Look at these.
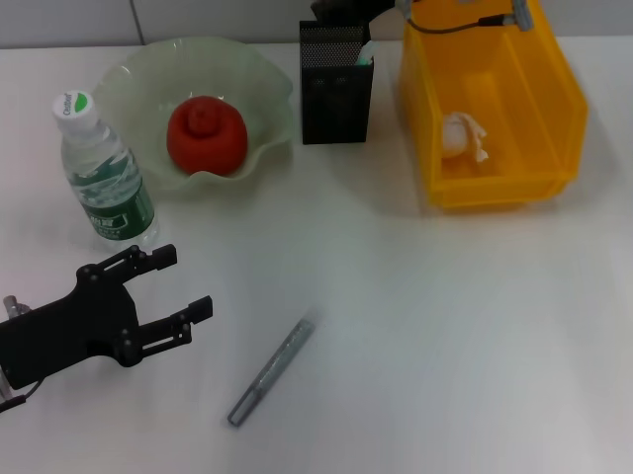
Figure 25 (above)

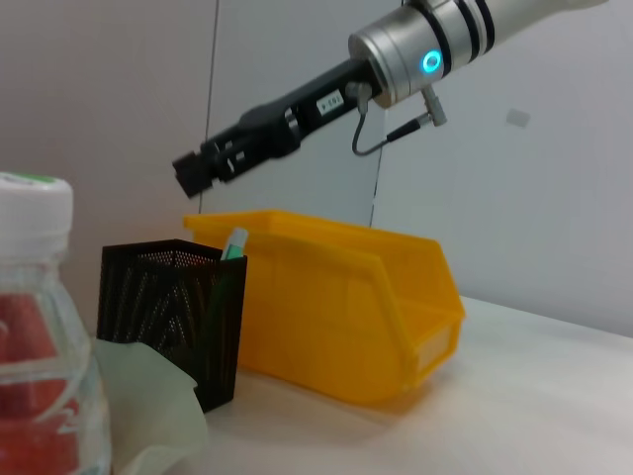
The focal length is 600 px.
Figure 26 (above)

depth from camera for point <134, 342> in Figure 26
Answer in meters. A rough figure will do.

0.40 m

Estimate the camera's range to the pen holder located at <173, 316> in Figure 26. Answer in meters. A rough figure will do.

0.39 m

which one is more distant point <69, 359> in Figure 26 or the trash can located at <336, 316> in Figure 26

The trash can located at <336, 316> in Figure 26

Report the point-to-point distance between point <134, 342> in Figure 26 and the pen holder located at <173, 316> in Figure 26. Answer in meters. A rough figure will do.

0.04 m

